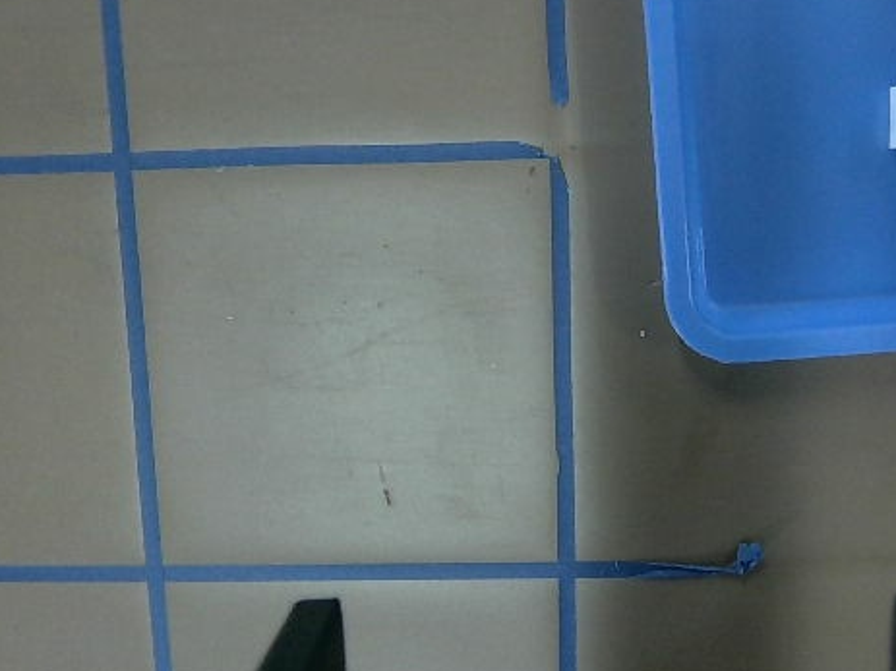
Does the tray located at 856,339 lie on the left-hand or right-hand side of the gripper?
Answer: right
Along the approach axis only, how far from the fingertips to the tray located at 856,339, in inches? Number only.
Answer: 12.2
